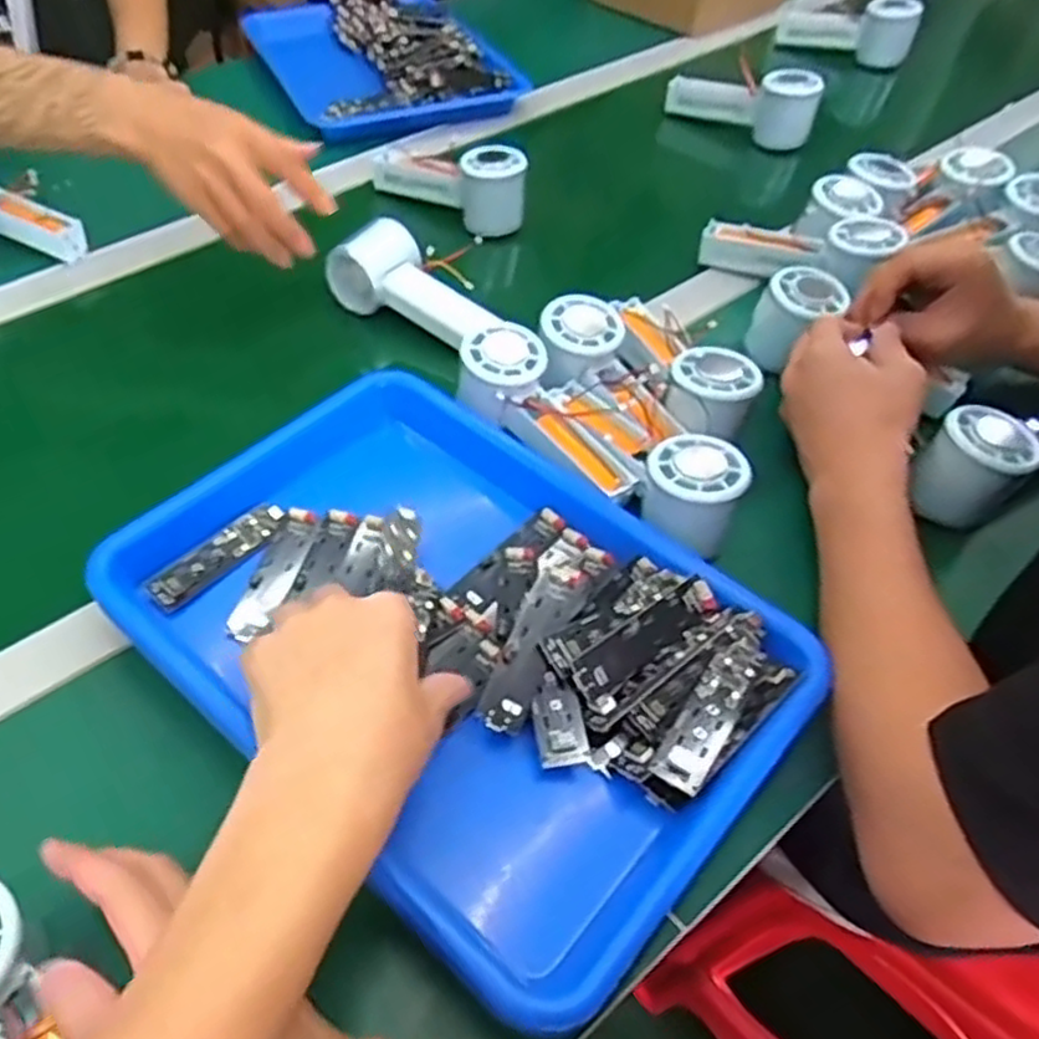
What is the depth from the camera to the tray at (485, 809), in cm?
44.9
